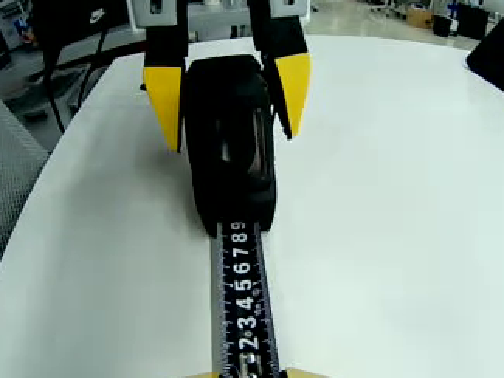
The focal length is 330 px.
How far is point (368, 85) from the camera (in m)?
0.33
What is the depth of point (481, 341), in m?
0.13
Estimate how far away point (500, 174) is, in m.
0.22
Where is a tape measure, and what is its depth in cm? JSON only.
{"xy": [252, 369], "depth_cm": 12.2}
